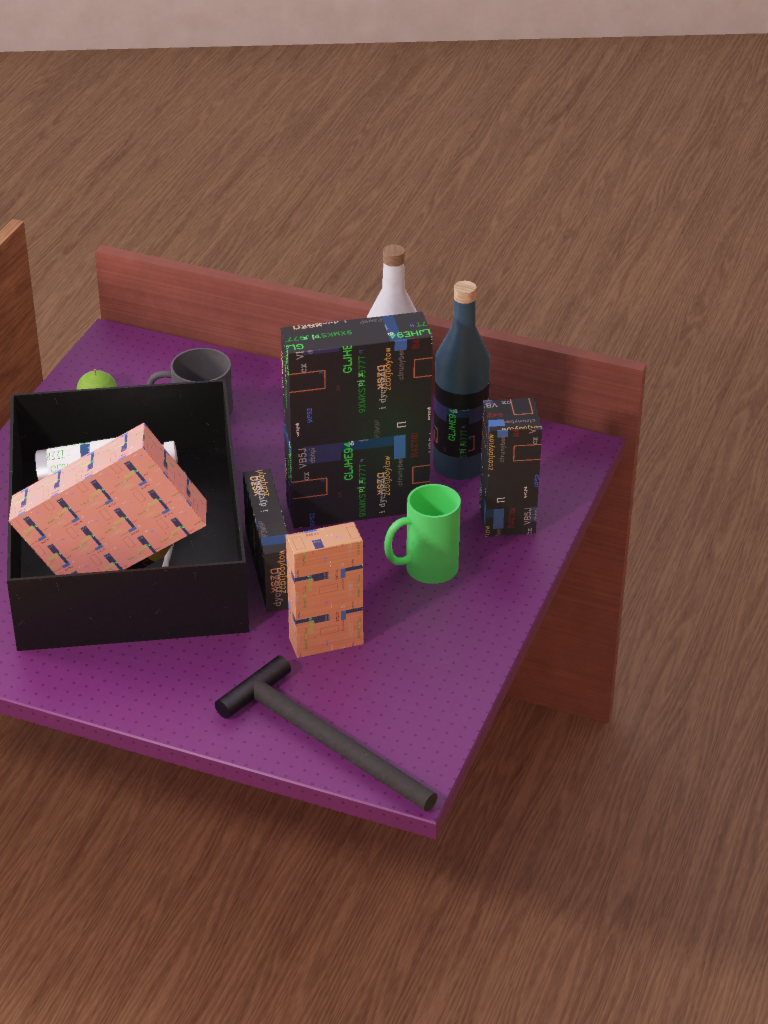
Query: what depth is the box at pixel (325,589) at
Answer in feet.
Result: 8.8
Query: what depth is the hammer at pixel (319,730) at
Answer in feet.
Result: 8.5
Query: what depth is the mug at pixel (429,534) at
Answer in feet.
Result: 9.1
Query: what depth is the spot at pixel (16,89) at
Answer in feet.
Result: 17.0
